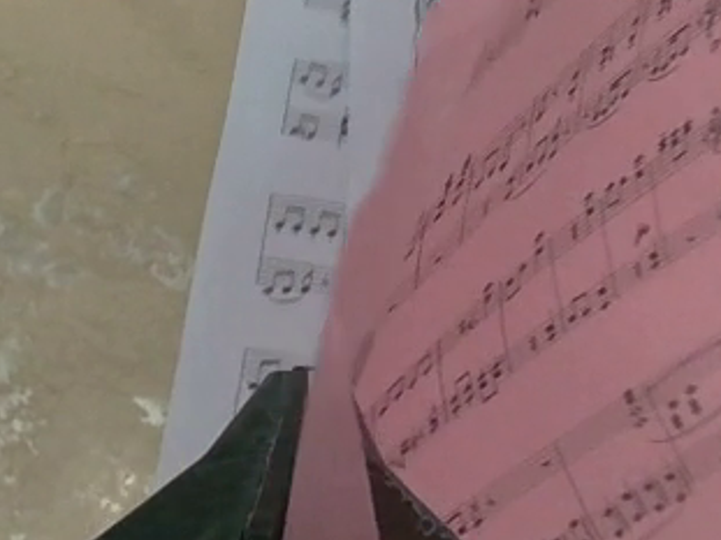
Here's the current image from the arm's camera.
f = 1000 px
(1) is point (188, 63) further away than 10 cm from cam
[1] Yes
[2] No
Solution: 1
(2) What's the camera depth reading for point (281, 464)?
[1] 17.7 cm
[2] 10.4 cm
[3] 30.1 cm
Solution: 2
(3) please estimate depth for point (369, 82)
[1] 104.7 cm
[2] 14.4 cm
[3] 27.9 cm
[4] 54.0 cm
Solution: 3
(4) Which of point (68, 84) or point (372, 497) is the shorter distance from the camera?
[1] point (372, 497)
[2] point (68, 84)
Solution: 1
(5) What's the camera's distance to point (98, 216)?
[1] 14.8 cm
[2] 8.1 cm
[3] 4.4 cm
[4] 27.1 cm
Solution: 4
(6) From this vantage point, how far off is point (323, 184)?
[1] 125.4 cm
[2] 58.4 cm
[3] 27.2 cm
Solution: 3
